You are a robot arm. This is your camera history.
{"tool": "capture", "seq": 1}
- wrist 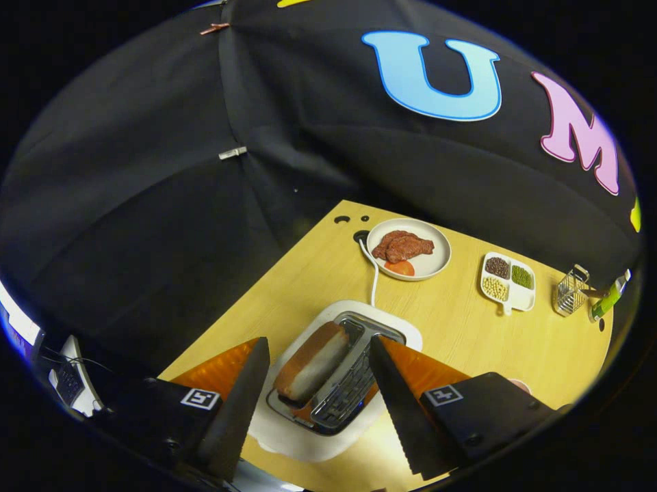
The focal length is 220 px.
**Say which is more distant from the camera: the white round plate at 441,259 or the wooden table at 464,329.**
white round plate

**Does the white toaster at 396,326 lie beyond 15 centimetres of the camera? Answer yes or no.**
Yes

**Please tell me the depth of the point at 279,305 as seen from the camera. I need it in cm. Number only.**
43.1

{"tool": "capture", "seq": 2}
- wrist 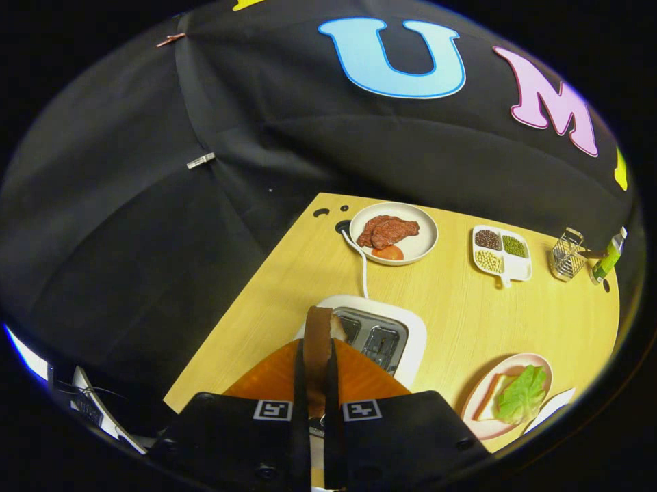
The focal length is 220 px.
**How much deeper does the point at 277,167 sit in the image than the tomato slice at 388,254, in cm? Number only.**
23.0

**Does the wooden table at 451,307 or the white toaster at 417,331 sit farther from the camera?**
wooden table

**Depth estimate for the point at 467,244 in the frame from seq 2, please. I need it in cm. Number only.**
44.8

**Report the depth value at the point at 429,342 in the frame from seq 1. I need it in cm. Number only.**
33.1

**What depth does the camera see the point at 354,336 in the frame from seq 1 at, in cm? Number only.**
20.5

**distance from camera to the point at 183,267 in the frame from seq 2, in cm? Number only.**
60.4

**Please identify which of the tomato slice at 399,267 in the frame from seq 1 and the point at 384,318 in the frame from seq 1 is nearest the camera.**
point at 384,318 in the frame from seq 1

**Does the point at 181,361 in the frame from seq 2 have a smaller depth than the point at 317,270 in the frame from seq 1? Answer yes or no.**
No

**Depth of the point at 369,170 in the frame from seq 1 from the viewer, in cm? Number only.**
61.0

